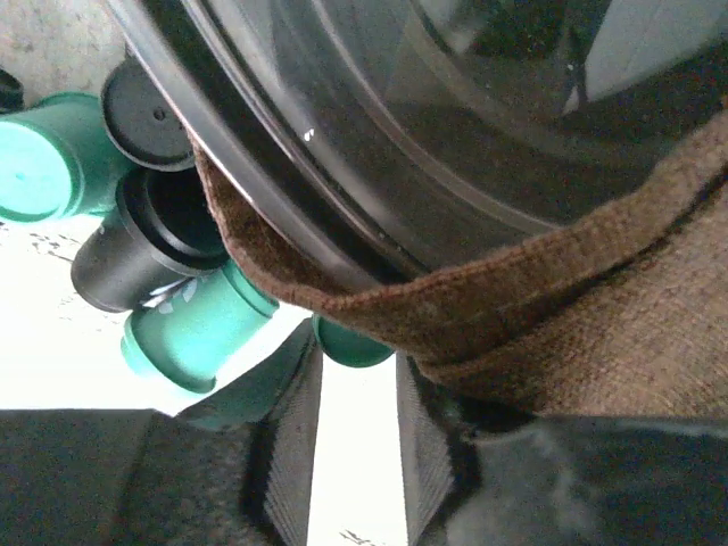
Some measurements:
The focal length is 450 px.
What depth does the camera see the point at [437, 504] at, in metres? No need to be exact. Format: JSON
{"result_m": 0.06}
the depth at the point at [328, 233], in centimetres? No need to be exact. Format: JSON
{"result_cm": 7}
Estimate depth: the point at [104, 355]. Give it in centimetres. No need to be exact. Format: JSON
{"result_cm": 16}
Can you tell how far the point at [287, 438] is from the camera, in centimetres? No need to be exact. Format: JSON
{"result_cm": 7}
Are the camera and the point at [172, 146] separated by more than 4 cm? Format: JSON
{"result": true}
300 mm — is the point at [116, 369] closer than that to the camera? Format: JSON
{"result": true}
